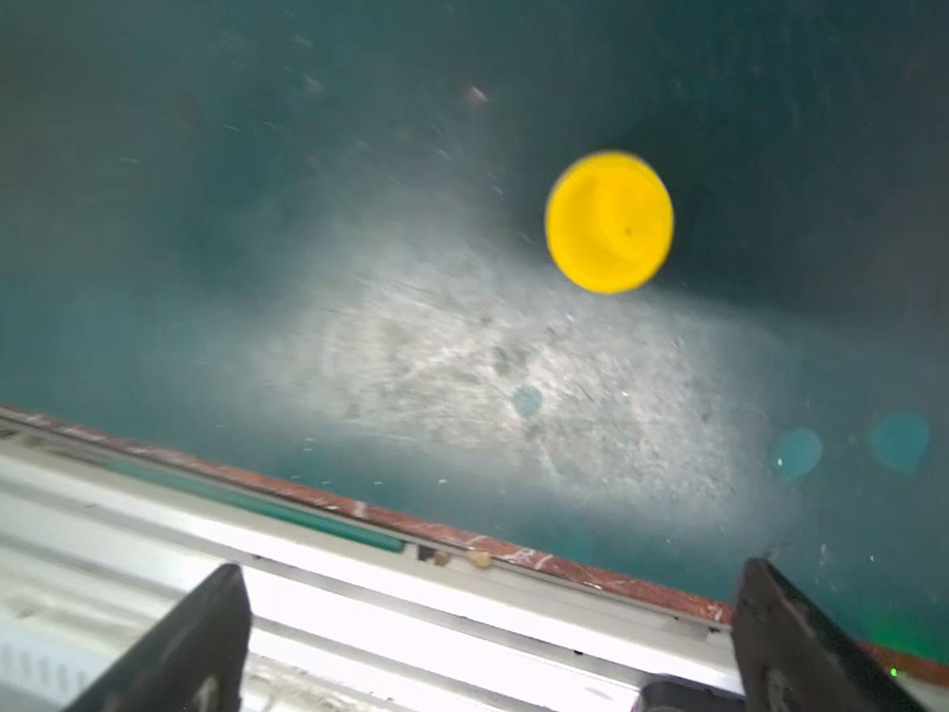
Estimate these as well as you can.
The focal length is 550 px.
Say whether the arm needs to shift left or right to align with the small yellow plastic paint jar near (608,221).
Pretty sure it's right.
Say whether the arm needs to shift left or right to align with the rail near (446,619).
Pretty sure it's left.
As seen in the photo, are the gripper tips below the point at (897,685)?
No.
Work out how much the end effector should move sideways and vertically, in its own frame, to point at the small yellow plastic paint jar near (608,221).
It's 3.0 centimeters right and 4.1 centimeters up.
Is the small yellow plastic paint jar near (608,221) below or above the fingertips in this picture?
The small yellow plastic paint jar near (608,221) appears above the fingertips in the picture.
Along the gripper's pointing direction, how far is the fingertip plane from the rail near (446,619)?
It's 7.5 centimeters.
